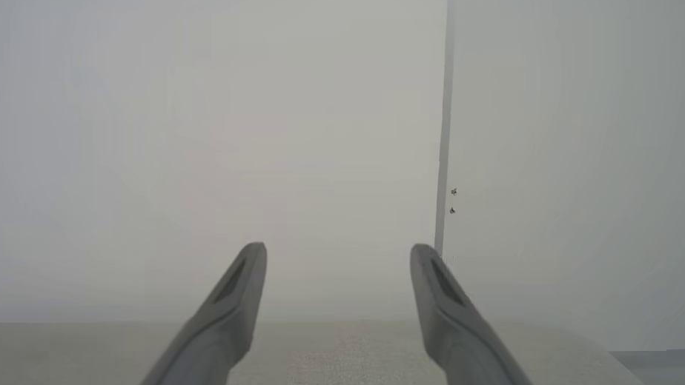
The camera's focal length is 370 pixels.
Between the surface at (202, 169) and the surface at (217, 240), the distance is 0.129m.
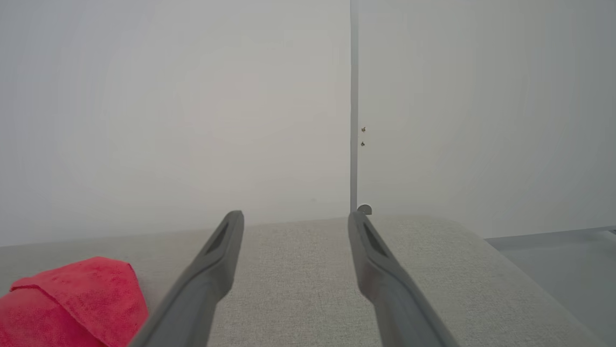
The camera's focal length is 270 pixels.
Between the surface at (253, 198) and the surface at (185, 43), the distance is 0.382m.
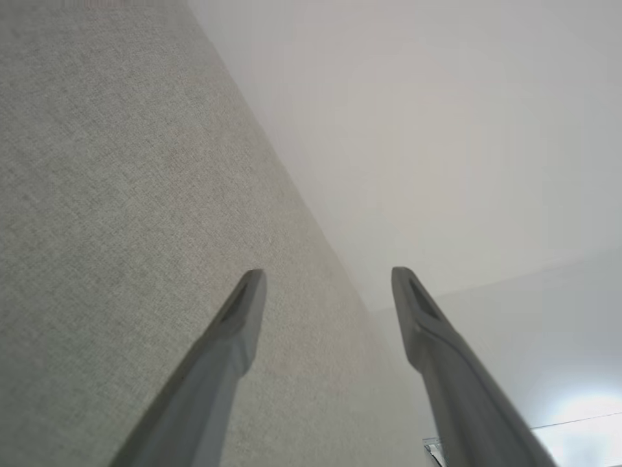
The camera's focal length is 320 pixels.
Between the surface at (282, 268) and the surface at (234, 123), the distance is 0.148m.
